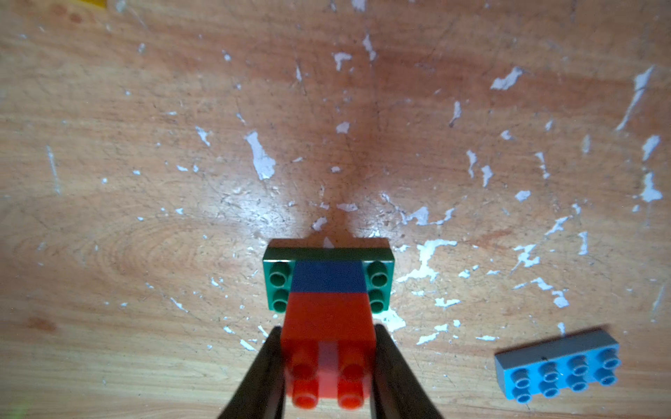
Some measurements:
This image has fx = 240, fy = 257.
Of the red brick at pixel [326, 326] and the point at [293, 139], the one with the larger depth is the point at [293, 139].
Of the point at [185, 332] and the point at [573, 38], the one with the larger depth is the point at [185, 332].
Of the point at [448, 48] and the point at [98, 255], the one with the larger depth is the point at [98, 255].
